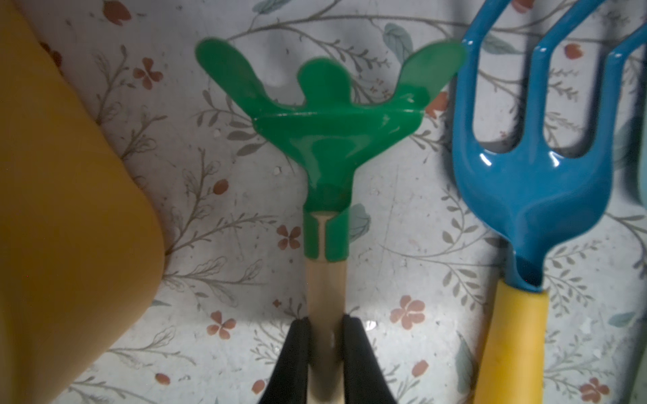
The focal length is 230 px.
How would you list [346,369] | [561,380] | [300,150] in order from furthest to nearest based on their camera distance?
[561,380] → [300,150] → [346,369]

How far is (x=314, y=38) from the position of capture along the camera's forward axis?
98 mm

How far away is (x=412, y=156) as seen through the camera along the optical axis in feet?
0.339

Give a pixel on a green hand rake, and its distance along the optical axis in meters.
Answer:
(326,139), 0.088 meters

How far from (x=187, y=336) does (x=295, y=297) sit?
0.057 m

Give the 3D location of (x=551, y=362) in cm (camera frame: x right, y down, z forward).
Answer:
(11.5, 7.6, 11.4)

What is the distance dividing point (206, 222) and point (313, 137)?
64 mm

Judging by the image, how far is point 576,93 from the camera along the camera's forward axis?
100 millimetres

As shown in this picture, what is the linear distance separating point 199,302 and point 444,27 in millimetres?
163

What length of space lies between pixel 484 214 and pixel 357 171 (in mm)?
55

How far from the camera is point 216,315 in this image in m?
0.112

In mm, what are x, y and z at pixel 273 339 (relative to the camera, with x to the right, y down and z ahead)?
(-25, 65, 113)

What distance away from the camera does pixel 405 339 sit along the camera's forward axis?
0.113 m

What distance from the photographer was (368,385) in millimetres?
62

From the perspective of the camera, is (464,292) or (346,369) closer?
(346,369)

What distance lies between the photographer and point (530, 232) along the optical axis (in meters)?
0.097

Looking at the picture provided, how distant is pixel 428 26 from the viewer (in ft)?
0.320

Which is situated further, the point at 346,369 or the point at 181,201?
the point at 181,201
